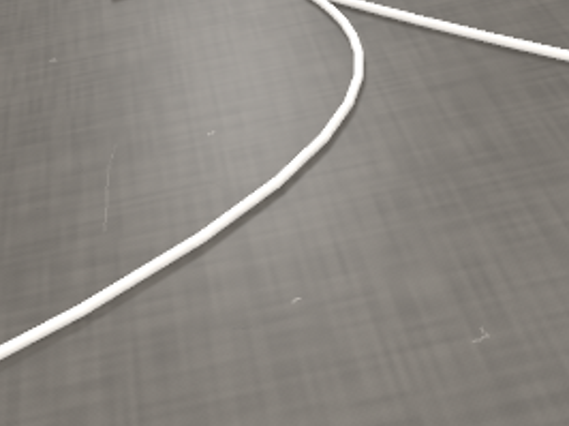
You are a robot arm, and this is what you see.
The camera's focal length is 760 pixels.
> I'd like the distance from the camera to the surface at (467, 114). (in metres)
around 0.291 m
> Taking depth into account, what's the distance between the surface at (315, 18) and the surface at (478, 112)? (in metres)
around 0.095 m
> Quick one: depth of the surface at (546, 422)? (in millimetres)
around 202 mm
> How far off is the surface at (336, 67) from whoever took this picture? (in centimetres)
around 31.9 cm
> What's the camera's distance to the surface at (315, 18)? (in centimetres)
around 34.7 cm
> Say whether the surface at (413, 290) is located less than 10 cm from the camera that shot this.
no
